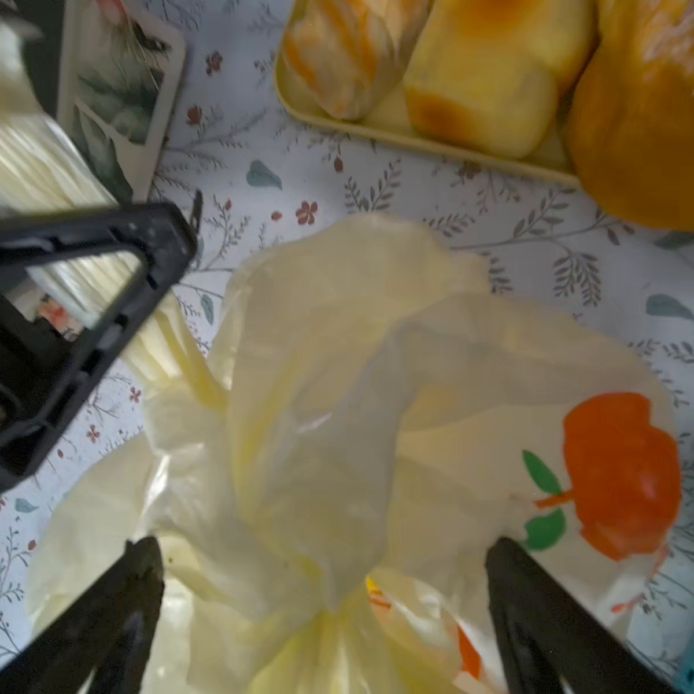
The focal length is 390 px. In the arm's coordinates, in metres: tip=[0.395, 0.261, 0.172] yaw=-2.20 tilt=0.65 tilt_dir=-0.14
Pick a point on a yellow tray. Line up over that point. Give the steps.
Yellow tray: at (387, 126)
Spot straight below the gripper: (407, 448)
Offset right in the picture ≈ -0.008 m
Offset up in the picture ≈ 0.192 m
Picture right, in the arm's axes = (cos(yaw), sin(yaw)) = (cos(-2.20), sin(-2.20)) = (-0.589, -0.808)
Picture up, in the arm's axes = (-sin(yaw), cos(yaw)) = (0.808, -0.589)
Move = offset right × picture right + offset up × picture up = -0.008 × (-0.589, -0.808) + 0.192 × (0.808, -0.589) = (0.160, -0.107) m
Goal = tip + move = (0.395, 0.261) + (0.160, -0.107) = (0.555, 0.154) m
Length of the move = √(0.160² + (-0.107)²) = 0.192 m
Lined up before moving (within 0.02 m)? 0.192 ≥ 0.02, so no
